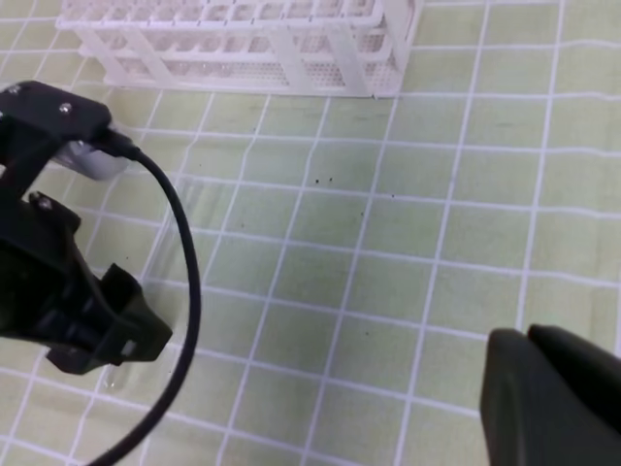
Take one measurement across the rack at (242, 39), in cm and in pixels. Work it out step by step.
Physical size: about 24.7 cm
Edge pixels: (79, 49), (408, 49)
Apparent size = 408 - 79 = 329 px
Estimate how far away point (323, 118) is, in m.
0.41
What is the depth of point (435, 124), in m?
0.38
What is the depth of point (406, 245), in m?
0.35
